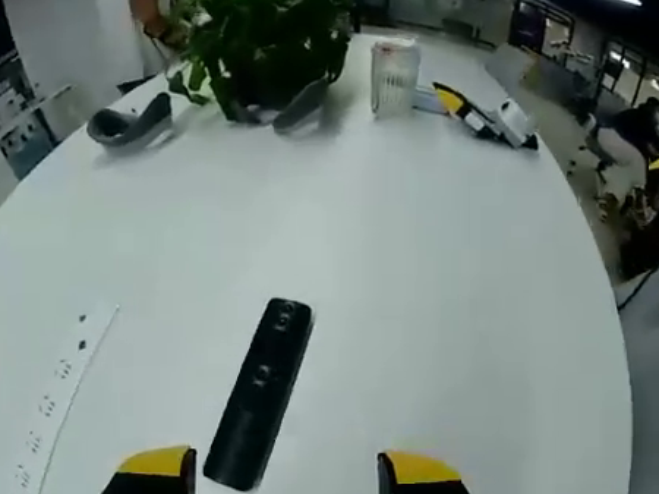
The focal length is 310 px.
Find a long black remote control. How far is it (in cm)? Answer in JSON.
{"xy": [246, 434], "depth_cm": 19.8}
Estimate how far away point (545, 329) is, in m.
0.22
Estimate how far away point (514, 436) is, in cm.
18.0
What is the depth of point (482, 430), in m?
0.19
